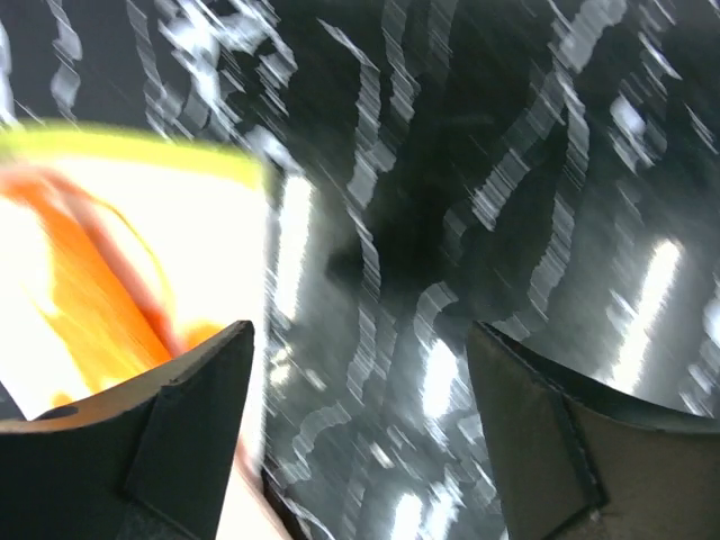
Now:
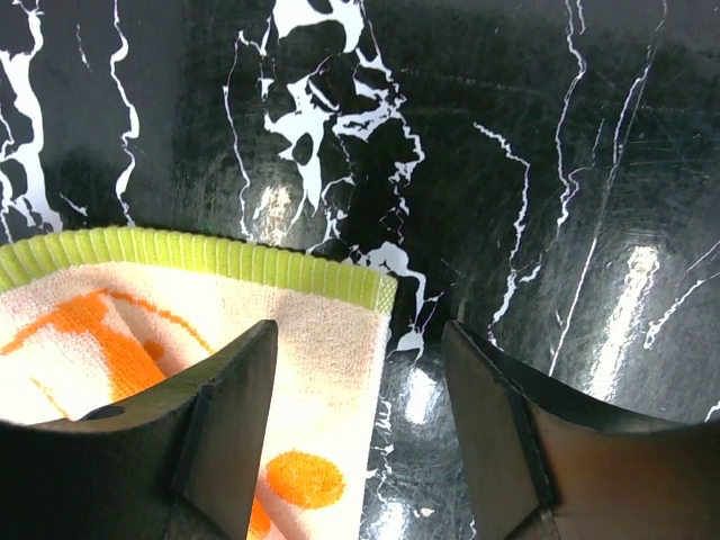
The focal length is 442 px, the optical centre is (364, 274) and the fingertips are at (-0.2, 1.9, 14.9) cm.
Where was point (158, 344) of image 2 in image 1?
[94, 230]
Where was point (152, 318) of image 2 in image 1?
[90, 208]
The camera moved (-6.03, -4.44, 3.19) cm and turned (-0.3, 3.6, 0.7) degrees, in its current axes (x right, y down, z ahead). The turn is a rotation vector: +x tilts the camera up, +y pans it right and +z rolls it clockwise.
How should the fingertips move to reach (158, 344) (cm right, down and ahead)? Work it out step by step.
In image 1: (94, 230)
Lens distortion: small
Corrected for the turn = (94, 230) rotated by (0.3, -3.6, -0.7) degrees = (54, 229)
Disparity in y = 229 - 344 = -115 px
Pixels from centre = 229 - 274 = -45 px
Depth = (focal length * move down - pixels from centre * move ahead) / disparity = (442 * (-4.44) - (-45) * 3.19) / (-115) = (-1962.48 - (-143.55)) / (-115) = -1818.93 / (-115) = 15.8 cm
Right of the camera = (x - centre x) * depth / focal length = (158 - 364) * 15.8 / 442 = -7.4 cm
Down from the camera = (y - centre y) * depth / focal length = (344 - 274) * 15.8 / 442 = 2.5 cm
From the fingertips = (right, down, depth) - fingertips = (-7.4, 2.5, 15.8) - (-0.2, 1.9, 14.9) = (-7.2, 0.6, 0.9) cm
Is that point where the fingertips would close? no
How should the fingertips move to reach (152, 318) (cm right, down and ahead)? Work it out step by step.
In image 1: (90, 208)
Lens distortion: small
Corrected for the turn = (90, 208) rotated by (0.3, -3.6, -0.7) degrees = (49, 206)
Disparity in y = 206 - 318 = -112 px
Pixels from centre = 206 - 274 = -68 px
Depth = (focal length * move down - pixels from centre * move ahead) / disparity = (442 * (-4.44) - (-68) * 3.19) / (-112) = (-1962.48 - (-216.92)) / (-112) = -1745.56 / (-112) = 15.6 cm
Right of the camera = (x - centre x) * depth / focal length = (152 - 364) * 15.6 / 442 = -7.5 cm
Down from the camera = (y - centre y) * depth / focal length = (318 - 274) * 15.6 / 442 = 1.6 cm
From the fingertips = (right, down, depth) - fingertips = (-7.5, 1.6, 15.6) - (-0.2, 1.9, 14.9) = (-7.3, -0.3, 0.7) cm
Is that point where the fingertips would close? no
